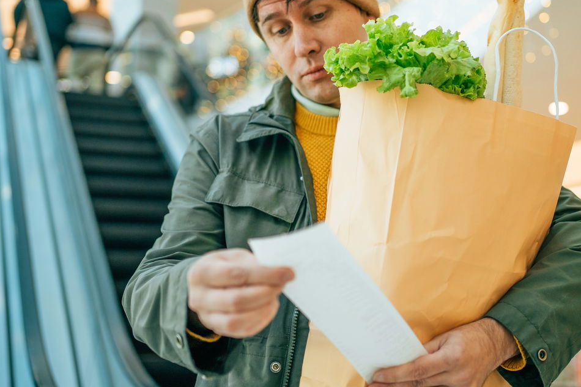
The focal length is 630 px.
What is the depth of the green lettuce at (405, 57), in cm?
104.2
